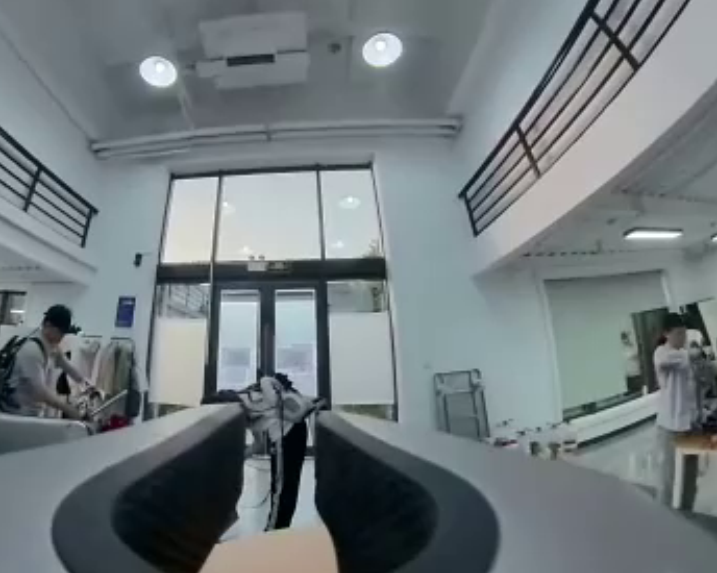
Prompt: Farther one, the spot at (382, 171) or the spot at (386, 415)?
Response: the spot at (382, 171)

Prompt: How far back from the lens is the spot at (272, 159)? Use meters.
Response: approx. 4.21 metres

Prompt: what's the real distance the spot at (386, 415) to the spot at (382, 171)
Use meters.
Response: approx. 3.31 metres

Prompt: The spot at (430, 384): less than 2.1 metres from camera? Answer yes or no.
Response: no

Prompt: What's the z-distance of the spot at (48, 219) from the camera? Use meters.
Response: approx. 2.69 metres

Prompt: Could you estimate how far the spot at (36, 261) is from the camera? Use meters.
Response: approx. 2.44 metres

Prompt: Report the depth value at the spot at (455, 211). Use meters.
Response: approx. 4.42 metres

